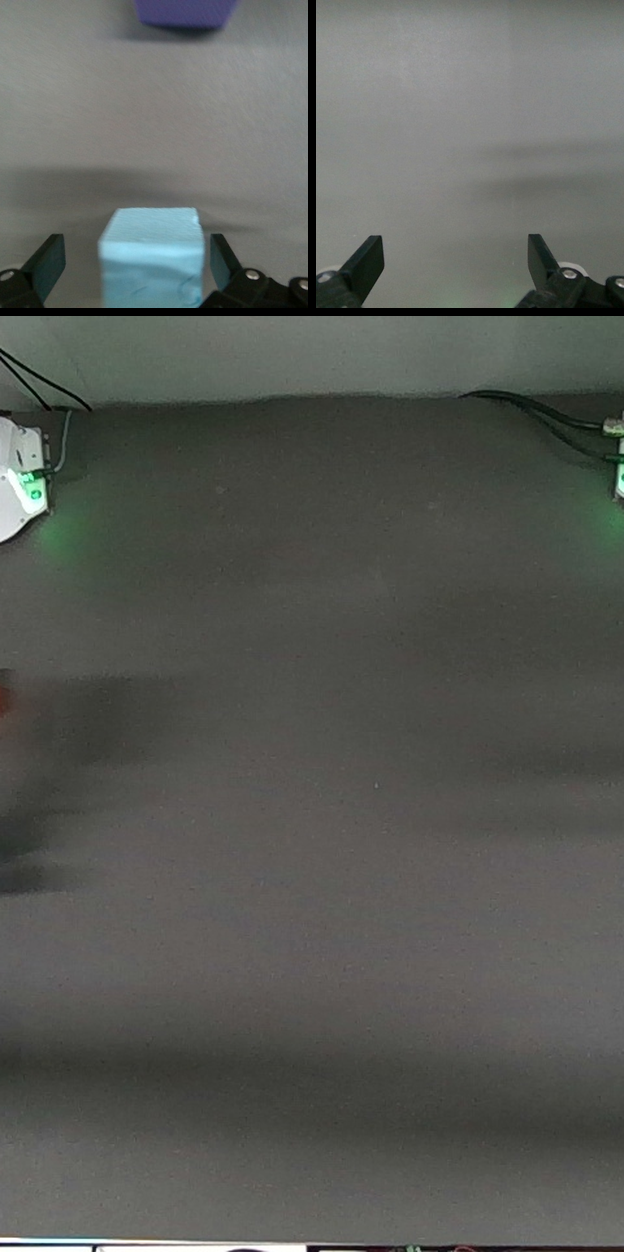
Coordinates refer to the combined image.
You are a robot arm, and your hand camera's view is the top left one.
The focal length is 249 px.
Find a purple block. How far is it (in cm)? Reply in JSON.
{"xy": [185, 13], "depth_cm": 16.2}
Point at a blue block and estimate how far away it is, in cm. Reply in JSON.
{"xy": [153, 257], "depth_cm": 13.7}
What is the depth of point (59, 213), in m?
0.199
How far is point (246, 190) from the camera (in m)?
0.188
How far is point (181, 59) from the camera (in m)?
0.183
